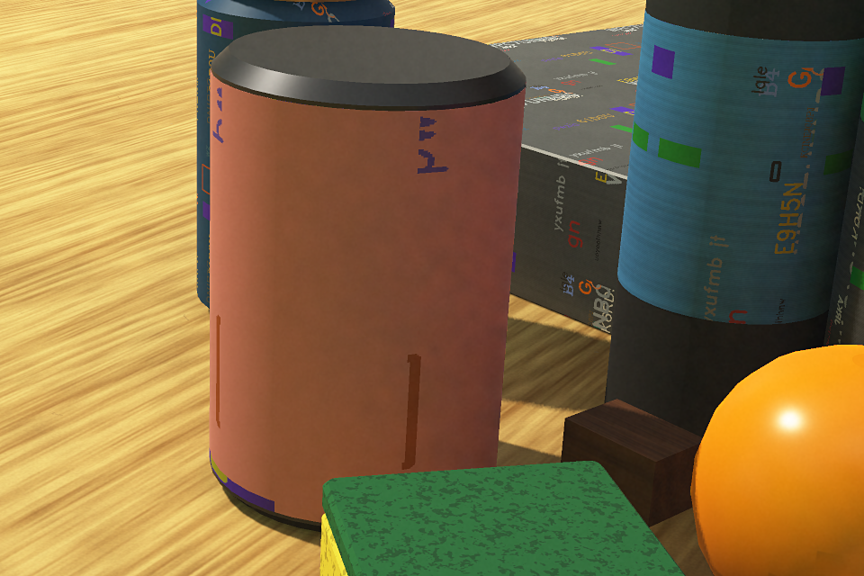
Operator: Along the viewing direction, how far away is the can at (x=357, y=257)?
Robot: 326 millimeters.
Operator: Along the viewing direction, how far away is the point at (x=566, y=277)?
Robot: 493 millimeters.
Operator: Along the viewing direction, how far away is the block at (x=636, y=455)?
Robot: 364 millimeters.
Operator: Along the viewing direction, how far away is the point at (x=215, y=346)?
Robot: 358 millimeters.
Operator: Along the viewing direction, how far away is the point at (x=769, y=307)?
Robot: 388 millimeters.
